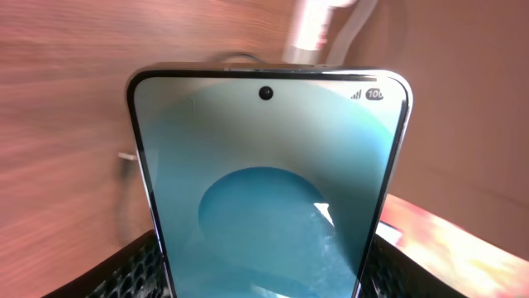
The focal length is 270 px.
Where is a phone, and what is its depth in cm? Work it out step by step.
Position in the image: (269, 140)
Edge pixels: (144, 180), (389, 180)
Span in pixels = 389 − 144 = 245 px
Real span ≈ 7.5 cm
Distance from the camera = focal length × real span ÷ span in pixels = 270 × 7.5 ÷ 245 = 8.3 cm
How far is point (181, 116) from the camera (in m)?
0.074
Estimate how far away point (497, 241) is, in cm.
73.7
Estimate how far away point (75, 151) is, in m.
0.225
